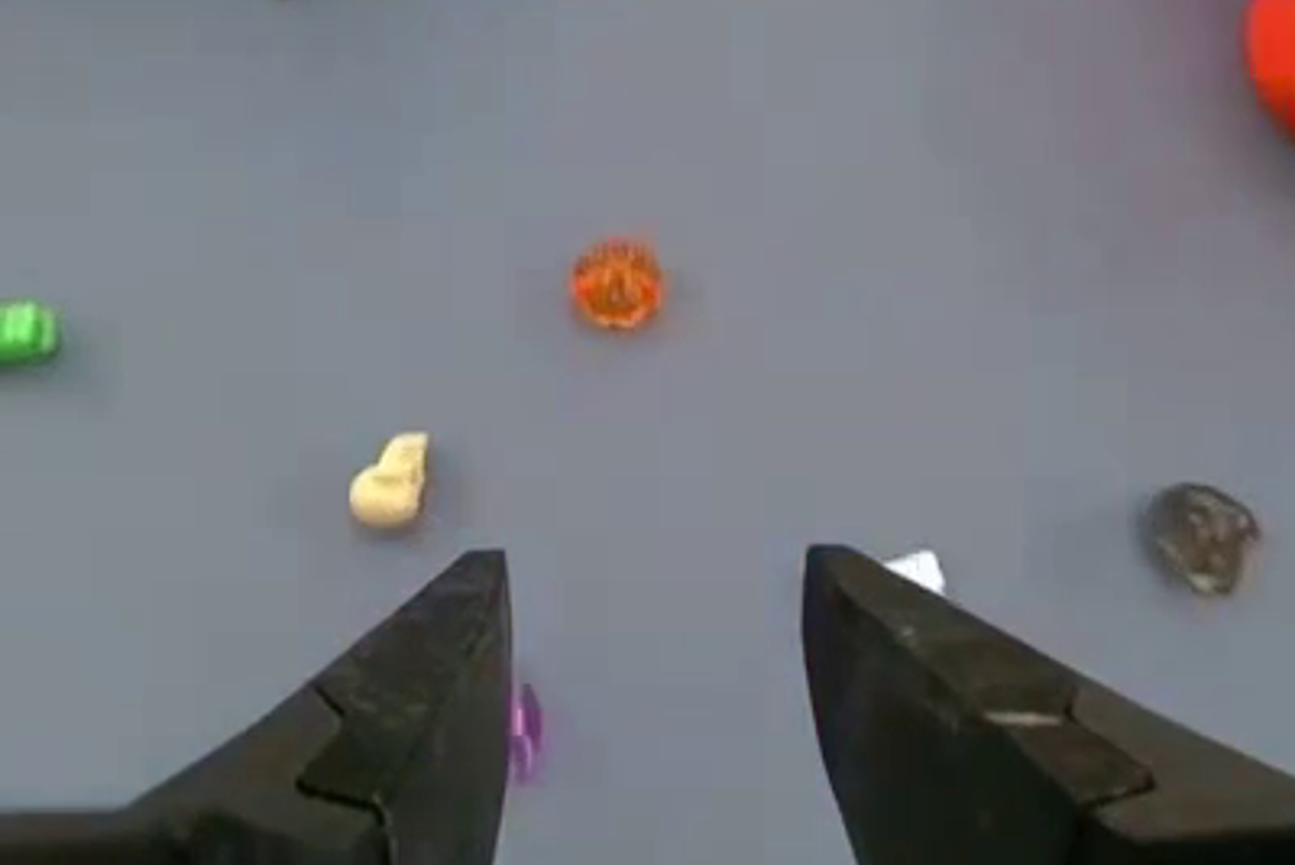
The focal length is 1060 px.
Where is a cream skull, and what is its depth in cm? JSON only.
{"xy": [386, 481], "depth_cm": 24.4}
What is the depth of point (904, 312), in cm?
26.5
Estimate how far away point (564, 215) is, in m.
0.281
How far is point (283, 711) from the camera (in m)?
0.072
